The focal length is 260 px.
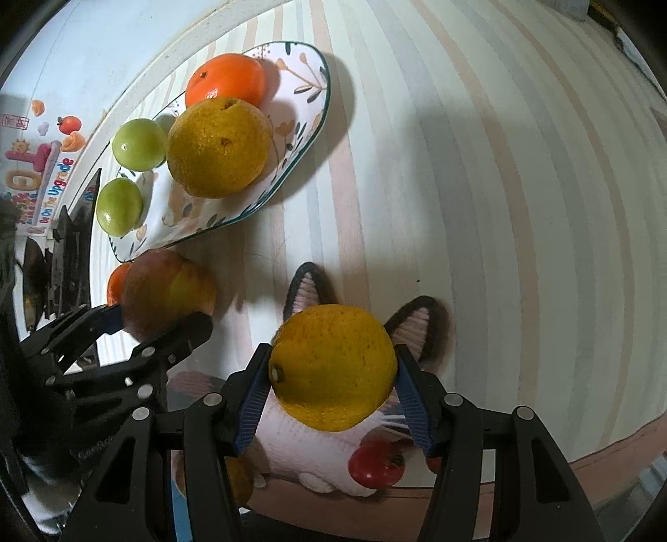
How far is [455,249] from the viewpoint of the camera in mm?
118

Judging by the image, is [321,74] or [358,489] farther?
[358,489]

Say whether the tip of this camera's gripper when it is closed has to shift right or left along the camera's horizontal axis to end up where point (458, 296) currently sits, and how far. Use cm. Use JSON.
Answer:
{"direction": "right", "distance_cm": 6.2}

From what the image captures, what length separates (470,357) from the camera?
11.5cm

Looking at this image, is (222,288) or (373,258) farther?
(222,288)

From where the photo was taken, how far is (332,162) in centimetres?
14.1

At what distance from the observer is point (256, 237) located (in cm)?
16.0

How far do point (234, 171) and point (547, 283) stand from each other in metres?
0.172

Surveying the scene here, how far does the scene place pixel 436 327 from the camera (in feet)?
0.400

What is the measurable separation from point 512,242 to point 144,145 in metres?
0.281

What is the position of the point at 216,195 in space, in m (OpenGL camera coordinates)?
(-0.065, 0.050, -0.130)

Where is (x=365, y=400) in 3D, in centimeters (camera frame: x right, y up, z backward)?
(1.3, -4.4, -9.1)

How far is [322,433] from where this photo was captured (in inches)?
5.69

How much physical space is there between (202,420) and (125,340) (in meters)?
0.280

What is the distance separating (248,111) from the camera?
0.106 meters

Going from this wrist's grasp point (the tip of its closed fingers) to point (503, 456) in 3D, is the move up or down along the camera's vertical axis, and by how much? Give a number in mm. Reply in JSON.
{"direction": "down", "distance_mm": 18}

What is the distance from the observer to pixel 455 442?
2.16 inches

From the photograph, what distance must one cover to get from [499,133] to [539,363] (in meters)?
0.130

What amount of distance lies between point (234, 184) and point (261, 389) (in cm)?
10.2

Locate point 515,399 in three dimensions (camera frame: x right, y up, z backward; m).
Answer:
(0.100, -0.063, -0.104)

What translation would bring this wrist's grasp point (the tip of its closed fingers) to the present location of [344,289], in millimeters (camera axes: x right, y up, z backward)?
(6, 34, -10)

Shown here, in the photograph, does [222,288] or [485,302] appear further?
[222,288]

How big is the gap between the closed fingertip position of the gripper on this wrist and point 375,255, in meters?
0.056

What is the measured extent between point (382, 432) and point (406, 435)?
1.4 cm

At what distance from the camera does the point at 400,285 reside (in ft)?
0.423
